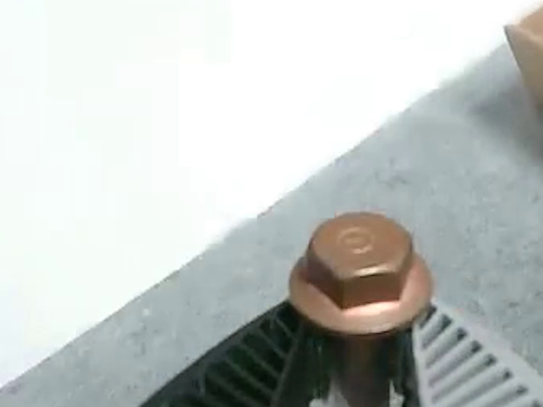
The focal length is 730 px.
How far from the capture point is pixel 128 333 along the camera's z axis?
493 millimetres

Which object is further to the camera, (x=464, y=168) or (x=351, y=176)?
(x=351, y=176)

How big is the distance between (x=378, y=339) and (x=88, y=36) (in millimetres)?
379

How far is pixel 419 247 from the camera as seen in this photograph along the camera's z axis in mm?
404

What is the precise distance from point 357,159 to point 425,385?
41.8 cm

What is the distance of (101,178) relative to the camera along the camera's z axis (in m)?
0.489

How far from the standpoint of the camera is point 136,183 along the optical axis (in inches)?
19.54

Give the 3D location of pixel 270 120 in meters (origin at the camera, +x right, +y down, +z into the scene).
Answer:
(0.000, -0.057, 0.504)

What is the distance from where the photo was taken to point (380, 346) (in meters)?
0.118

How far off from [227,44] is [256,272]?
14.8 cm

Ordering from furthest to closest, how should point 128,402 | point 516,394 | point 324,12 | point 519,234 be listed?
point 324,12
point 128,402
point 519,234
point 516,394

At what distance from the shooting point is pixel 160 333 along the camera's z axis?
1.554 feet

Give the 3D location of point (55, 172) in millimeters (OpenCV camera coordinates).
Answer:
(-134, -20, 480)

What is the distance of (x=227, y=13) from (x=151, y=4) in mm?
47

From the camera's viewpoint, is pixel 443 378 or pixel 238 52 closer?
pixel 443 378

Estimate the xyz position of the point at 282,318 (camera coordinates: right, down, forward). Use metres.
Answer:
(0.002, 0.019, 0.124)

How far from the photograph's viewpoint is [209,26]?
0.468 metres

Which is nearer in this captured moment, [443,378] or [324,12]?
[443,378]

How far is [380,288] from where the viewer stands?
11.5cm

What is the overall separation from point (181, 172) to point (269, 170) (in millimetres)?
60

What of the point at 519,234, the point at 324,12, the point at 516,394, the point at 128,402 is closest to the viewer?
the point at 516,394

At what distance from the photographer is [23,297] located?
0.506 metres

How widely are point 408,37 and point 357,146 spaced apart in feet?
0.279
